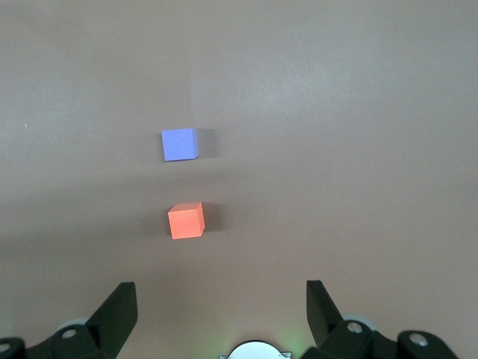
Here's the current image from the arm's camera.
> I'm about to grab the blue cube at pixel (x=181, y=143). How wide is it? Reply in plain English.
The estimated width of the blue cube at pixel (x=181, y=143) is 68 millimetres.
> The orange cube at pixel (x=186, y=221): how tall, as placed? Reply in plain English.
As it sits, the orange cube at pixel (x=186, y=221) is 58 millimetres tall.
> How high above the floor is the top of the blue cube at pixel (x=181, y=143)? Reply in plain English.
The top of the blue cube at pixel (x=181, y=143) is 61 millimetres above the floor.
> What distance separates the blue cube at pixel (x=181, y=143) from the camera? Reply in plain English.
From where the picture was taken, the blue cube at pixel (x=181, y=143) is about 574 millimetres away.
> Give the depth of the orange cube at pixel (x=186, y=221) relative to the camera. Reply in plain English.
The orange cube at pixel (x=186, y=221) has a depth from the camera of 606 millimetres.
